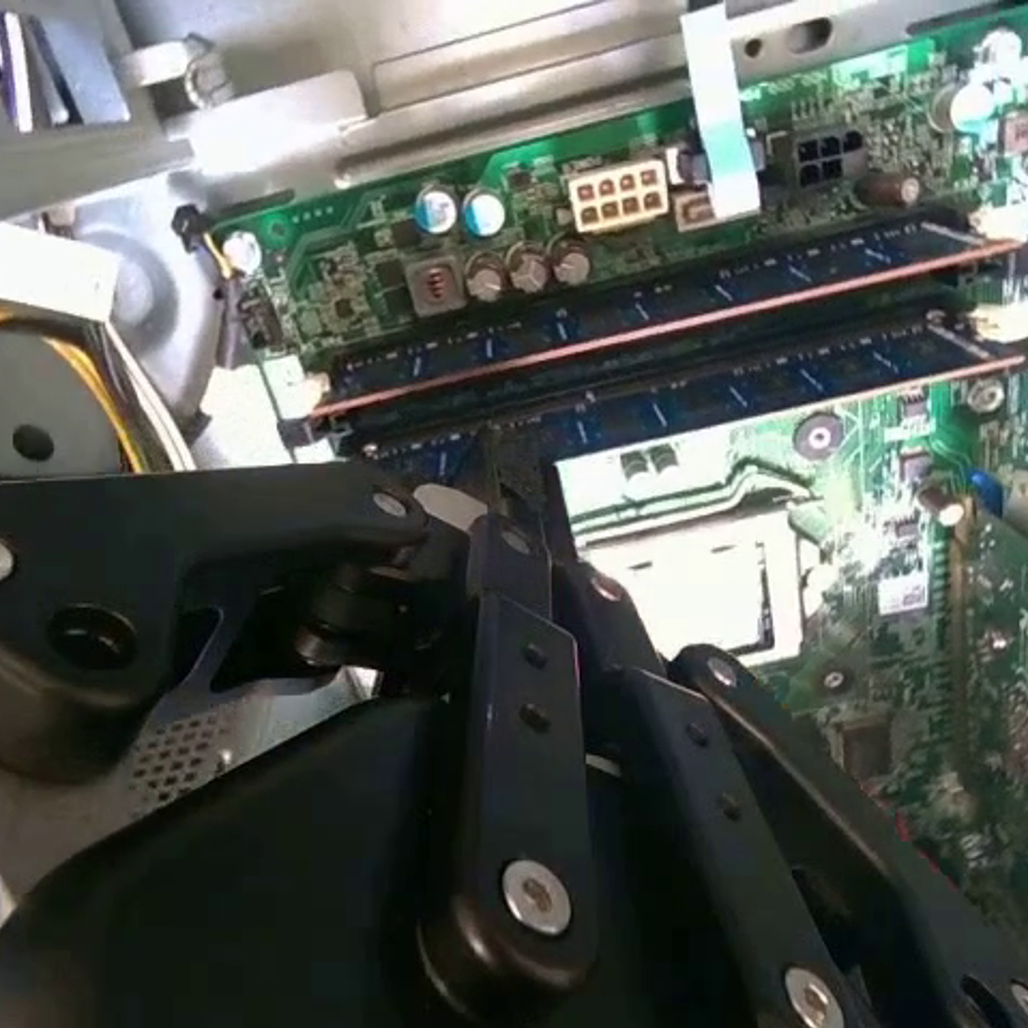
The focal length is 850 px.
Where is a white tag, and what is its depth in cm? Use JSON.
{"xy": [18, 267], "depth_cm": 15.5}
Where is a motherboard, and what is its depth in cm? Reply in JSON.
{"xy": [786, 402], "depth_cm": 16.7}
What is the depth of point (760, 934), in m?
0.07
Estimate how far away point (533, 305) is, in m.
0.18
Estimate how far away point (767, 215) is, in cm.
17.9
